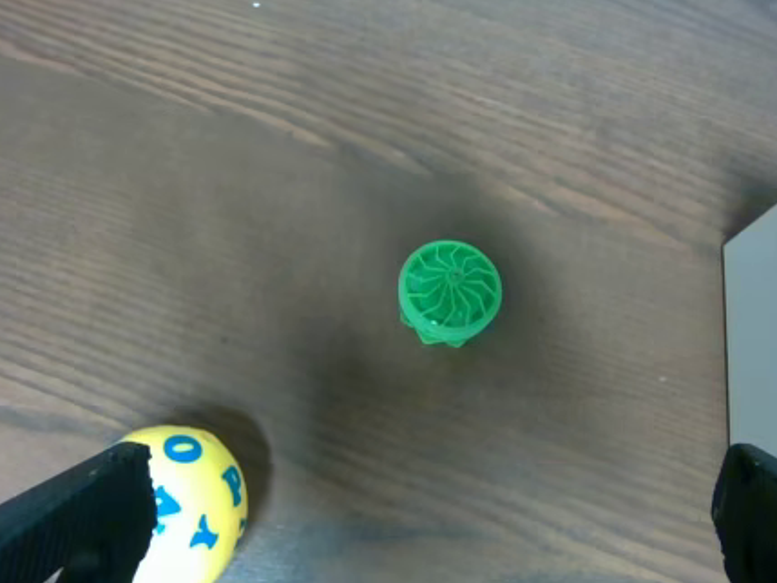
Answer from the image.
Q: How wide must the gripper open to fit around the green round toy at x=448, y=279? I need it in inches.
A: 2.0 inches
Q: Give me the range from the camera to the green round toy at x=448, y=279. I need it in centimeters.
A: 29.3 centimeters
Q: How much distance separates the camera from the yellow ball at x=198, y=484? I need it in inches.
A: 8.3 inches
